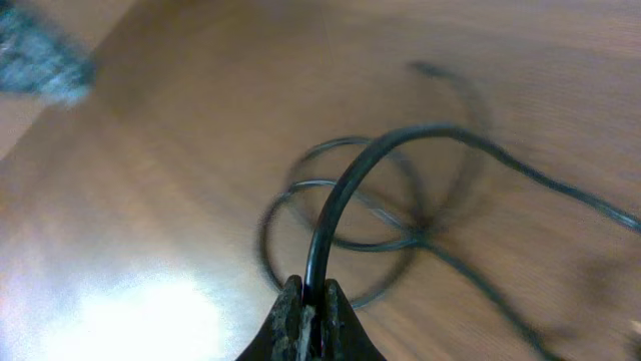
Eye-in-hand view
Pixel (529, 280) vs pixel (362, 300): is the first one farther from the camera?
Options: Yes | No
No
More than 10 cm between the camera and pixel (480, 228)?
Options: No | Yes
Yes
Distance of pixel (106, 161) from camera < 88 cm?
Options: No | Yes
Yes
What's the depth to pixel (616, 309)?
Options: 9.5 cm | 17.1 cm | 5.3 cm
17.1 cm
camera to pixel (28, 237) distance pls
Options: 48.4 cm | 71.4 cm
48.4 cm
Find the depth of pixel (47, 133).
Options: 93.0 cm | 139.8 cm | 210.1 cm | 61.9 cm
61.9 cm
